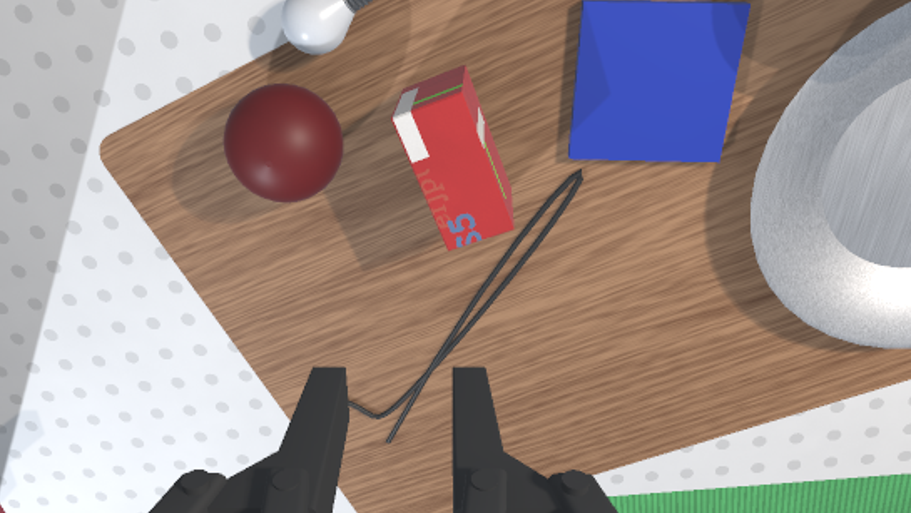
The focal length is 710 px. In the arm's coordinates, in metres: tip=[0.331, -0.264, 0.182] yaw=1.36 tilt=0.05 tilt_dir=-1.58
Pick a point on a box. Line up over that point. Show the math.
Box: at (455, 157)
Where the gripper would land: (445, 136)
Gap right in the picture ≈ 0.004 m
Gap up in the picture ≈ -0.010 m
Picture right, in the arm's axes = (cos(yaw), sin(yaw)) = (cos(1.36), sin(1.36)) = (0.209, 0.978)
Picture up, in the arm's axes = (-sin(yaw), cos(yaw)) = (-0.978, 0.209)
Move = gap right × picture right + gap up × picture up = 0.004 × (0.209, 0.978) + (-0.010) × (-0.978, 0.209) = (0.011, 0.002) m
Goal = tip + move = (0.331, -0.264) + (0.011, 0.002) = (0.342, -0.262) m
Length of the move = √(0.011² + 0.002²) = 0.011 m
Lined up before the move (within 0.02 m)? 0.011 < 0.02, so yes
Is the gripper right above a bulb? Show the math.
Bulb: at (325, 12)
Where the gripper would land: (445, 136)
Gap right in the picture ≈ -0.055 m
Gap up in the picture ≈ 0.048 m
Picture right, in the arm's axes = (cos(yaw), sin(yaw)) = (cos(1.36), sin(1.36)) = (0.209, 0.978)
Picture up, in the arm's axes = (-sin(yaw), cos(yaw)) = (-0.978, 0.209)
Move = gap right × picture right + gap up × picture up = -0.055 × (0.209, 0.978) + 0.048 × (-0.978, 0.209) = (-0.058, -0.044) m
Goal = tip + move = (0.331, -0.264) + (-0.058, -0.044) = (0.273, -0.308) m
Length of the move = √((-0.058)² + (-0.044)²) = 0.073 m
Lined up (within 0.02 m)? 0.073 ≥ 0.02, so no
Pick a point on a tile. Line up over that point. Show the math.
Tile: at (656, 79)
Where the gripper would land: (445, 136)
Gap right in the picture ≈ 0.099 m
Gap up in the picture ≈ 0.015 m
Picture right, in the arm's axes = (cos(yaw), sin(yaw)) = (cos(1.36), sin(1.36)) = (0.209, 0.978)
Picture up, in the arm's axes = (-sin(yaw), cos(yaw)) = (-0.978, 0.209)
Move = gap right × picture right + gap up × picture up = 0.099 × (0.209, 0.978) + 0.015 × (-0.978, 0.209) = (0.006, 0.100) m
Goal = tip + move = (0.331, -0.264) + (0.006, 0.100) = (0.337, -0.164) m
Length of the move = √(0.006² + 0.100²) = 0.100 m
Lined up before the move (within 0.02 m)? 0.100 ≥ 0.02, so no
